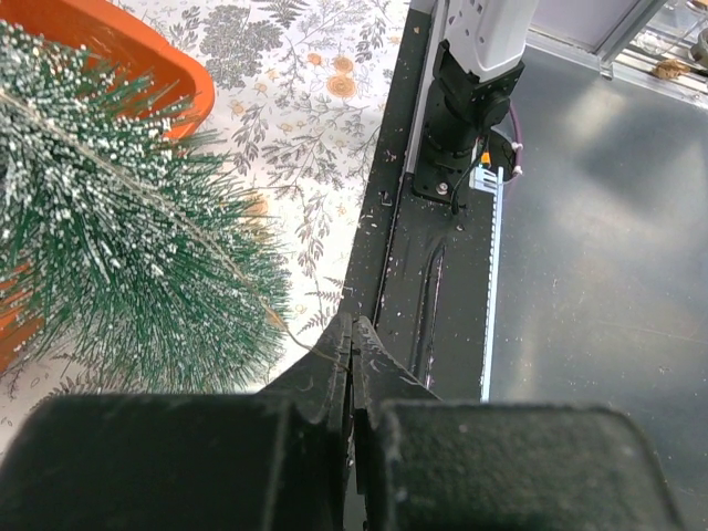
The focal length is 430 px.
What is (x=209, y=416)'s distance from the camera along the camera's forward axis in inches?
1.32

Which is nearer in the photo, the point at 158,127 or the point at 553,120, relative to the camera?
the point at 158,127

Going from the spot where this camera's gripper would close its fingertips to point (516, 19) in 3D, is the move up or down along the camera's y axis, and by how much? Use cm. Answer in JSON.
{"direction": "up", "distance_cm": 23.7}

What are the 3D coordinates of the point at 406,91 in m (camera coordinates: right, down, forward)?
(0.072, -0.252, 0.606)

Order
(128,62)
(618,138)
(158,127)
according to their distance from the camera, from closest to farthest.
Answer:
(158,127)
(128,62)
(618,138)

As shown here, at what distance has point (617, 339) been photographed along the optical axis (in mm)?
502

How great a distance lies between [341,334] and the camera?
0.400 ft

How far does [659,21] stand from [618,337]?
26.54 inches

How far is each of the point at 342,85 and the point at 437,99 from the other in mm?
128

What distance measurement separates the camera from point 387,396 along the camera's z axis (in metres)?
0.08

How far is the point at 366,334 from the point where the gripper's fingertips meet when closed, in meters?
0.03

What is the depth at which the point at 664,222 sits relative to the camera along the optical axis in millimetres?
595

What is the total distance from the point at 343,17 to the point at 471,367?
0.53 meters

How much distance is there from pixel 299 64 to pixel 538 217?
1.222ft

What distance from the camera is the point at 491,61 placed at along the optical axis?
1.326ft

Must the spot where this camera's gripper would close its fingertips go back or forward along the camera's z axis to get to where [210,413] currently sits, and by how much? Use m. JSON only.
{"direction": "back", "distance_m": 0.115}

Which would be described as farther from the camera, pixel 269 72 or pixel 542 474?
pixel 269 72

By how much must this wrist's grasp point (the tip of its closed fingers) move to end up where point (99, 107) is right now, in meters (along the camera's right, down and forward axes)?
(-0.069, -0.064, -0.031)

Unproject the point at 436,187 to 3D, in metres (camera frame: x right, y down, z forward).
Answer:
(0.098, -0.100, 0.525)

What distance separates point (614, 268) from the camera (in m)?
0.54

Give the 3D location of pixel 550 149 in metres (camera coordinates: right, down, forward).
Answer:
(0.275, -0.169, 0.605)

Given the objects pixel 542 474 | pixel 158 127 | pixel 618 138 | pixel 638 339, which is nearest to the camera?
pixel 542 474

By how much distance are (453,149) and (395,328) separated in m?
0.24

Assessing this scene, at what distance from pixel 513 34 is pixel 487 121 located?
9.7 cm

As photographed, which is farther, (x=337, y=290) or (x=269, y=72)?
(x=269, y=72)

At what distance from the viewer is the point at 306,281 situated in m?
0.45

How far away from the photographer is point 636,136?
658 millimetres
